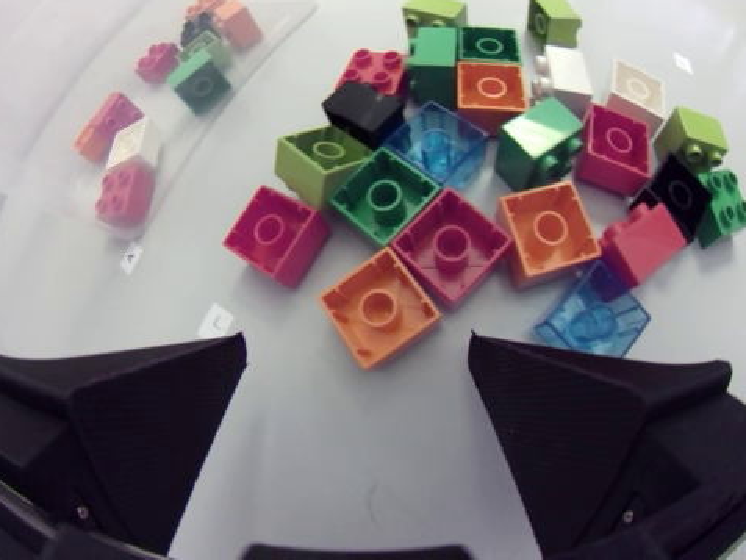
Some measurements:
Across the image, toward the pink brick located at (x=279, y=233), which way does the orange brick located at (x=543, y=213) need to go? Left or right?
left

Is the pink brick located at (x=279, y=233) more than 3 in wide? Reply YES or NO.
NO

